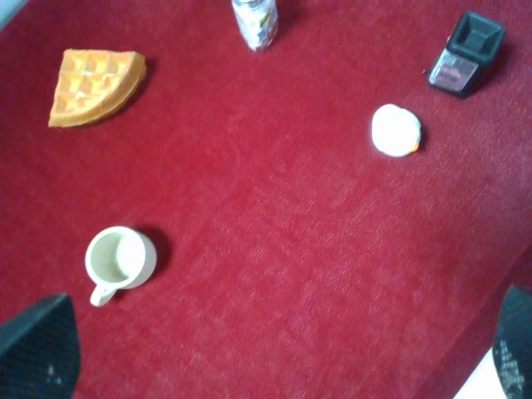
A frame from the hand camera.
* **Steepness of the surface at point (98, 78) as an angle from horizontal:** 6°
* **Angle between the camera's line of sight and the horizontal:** 78°
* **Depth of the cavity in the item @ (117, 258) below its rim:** 1.3 in
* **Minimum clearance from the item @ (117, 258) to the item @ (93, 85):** 4.5 in
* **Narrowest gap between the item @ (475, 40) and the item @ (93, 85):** 10.9 in
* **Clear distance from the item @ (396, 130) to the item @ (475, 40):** 1.5 in
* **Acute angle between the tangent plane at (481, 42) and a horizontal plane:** 11°
